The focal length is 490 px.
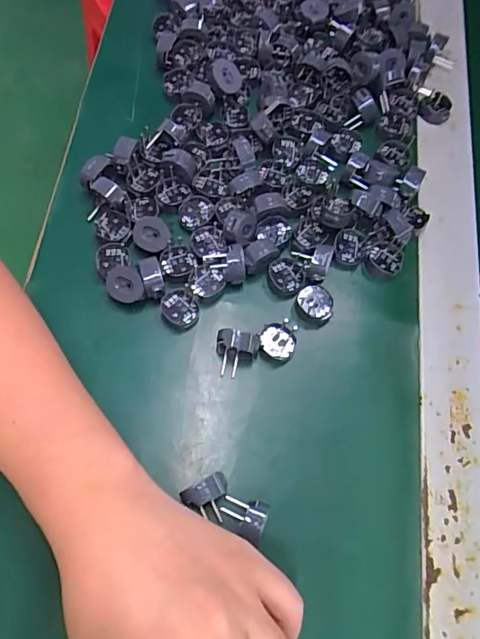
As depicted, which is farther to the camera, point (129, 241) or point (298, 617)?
point (129, 241)

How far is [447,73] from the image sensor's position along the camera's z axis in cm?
46.1

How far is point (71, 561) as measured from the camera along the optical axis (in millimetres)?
242

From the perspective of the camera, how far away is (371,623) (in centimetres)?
30.4

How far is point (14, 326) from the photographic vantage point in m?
0.297

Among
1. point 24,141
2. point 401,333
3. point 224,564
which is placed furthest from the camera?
point 24,141

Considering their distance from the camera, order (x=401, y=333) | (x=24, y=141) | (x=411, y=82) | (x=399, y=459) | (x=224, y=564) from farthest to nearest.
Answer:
(x=24, y=141)
(x=411, y=82)
(x=401, y=333)
(x=399, y=459)
(x=224, y=564)

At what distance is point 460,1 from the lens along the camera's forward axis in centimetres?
50.9

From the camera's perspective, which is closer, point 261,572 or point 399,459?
point 261,572

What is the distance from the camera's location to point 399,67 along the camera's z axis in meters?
0.435

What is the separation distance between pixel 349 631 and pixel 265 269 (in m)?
0.246

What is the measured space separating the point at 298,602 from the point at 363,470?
103mm

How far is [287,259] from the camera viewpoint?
1.245 ft

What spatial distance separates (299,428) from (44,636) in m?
0.199

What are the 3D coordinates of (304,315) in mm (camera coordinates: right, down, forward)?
(48, -3, 365)

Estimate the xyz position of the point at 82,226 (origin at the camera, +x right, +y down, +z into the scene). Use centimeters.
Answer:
(-12.4, -7.3, 38.7)

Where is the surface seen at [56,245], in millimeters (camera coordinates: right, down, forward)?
(-142, -57, 381)

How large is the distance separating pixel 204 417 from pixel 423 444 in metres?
0.152

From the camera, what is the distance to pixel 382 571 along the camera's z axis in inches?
12.31

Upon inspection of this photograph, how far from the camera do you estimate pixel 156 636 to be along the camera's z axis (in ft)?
0.695

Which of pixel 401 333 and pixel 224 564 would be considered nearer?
pixel 224 564

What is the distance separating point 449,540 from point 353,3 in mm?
455

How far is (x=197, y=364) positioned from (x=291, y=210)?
14.4cm
